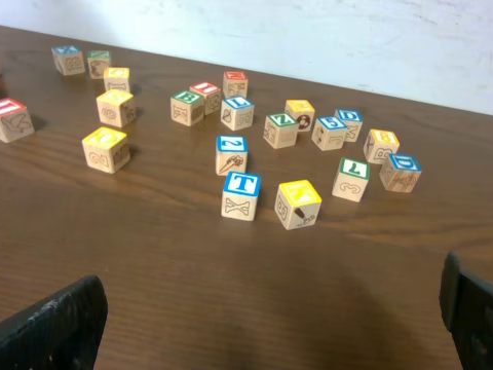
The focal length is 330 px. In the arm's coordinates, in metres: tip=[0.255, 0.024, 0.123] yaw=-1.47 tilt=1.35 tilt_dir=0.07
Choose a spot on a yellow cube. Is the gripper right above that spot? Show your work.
Yellow cube: at (297, 199)
Spot straight below the gripper: below the image
Error right in the image ≈ 0.034 m
Error up in the image ≈ 0.164 m
Image right, in the arm's axes = (cos(yaw), sin(yaw)) = (cos(-1.47), sin(-1.47)) = (0.101, -0.995)
Image up, in the arm's axes = (-sin(yaw), cos(yaw)) = (0.995, 0.101)
Move = error right × image right + error up × image up = 0.034 × (0.101, -0.995) + 0.164 × (0.995, 0.101) = (0.167, -0.017) m
Target = tip + move = (0.255, 0.024) + (0.167, -0.017) = (0.422, 0.007) m
Length of the move = √(0.167² + (-0.017)²) = 0.168 m
Lined up (within 0.02 m)? 0.168 ≥ 0.02, so no
